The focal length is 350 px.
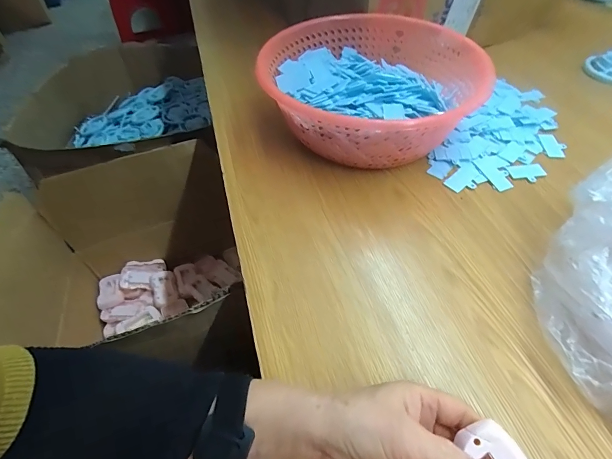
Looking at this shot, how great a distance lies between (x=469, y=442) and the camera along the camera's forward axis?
0.235 metres

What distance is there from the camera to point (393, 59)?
636 millimetres

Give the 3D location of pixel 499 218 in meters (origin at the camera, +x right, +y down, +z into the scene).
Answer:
(0.256, -0.015, 0.456)

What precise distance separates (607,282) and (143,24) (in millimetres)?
2741

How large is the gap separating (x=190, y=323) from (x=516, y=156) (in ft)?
1.734

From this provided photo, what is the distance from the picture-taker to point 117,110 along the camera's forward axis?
1.369 m

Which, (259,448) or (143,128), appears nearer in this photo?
(259,448)

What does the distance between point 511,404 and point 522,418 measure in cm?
1.3

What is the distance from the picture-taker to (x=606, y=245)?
324 millimetres

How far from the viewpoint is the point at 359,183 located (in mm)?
503

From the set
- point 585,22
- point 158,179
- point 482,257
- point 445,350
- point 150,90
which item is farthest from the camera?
point 150,90

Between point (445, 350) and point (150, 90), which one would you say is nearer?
point (445, 350)

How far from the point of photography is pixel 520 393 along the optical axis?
1.036 ft

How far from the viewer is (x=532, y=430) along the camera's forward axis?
29.8cm

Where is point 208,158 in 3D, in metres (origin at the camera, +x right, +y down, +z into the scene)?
(-0.195, -0.142, 0.709)

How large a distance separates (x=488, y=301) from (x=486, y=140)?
304 mm

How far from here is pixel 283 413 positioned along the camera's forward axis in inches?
9.27

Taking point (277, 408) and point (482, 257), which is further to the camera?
point (482, 257)

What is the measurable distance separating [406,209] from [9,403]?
0.425 metres

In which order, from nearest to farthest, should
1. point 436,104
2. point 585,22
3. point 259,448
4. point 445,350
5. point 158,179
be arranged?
1. point 259,448
2. point 445,350
3. point 436,104
4. point 158,179
5. point 585,22

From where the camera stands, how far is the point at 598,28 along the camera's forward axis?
1031 mm

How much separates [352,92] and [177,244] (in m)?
0.568

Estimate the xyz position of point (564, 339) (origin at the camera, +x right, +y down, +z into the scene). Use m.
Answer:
(0.234, 0.100, 0.311)
